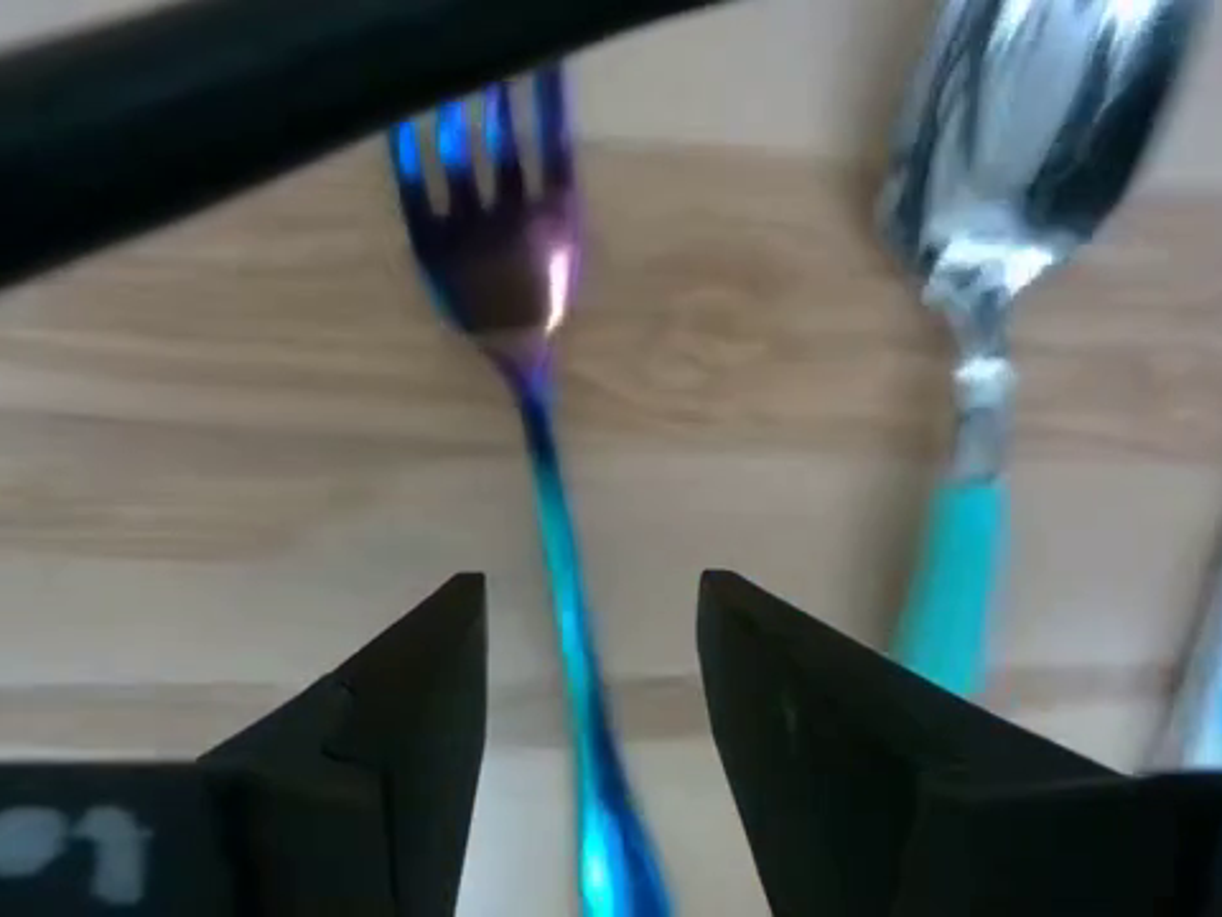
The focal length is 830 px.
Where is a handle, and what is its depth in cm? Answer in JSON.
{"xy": [938, 638], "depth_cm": 16.0}
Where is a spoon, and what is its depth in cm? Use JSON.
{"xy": [1045, 77], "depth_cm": 11.6}
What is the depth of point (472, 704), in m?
0.09
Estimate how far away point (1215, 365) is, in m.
0.15
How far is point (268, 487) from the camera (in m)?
0.15
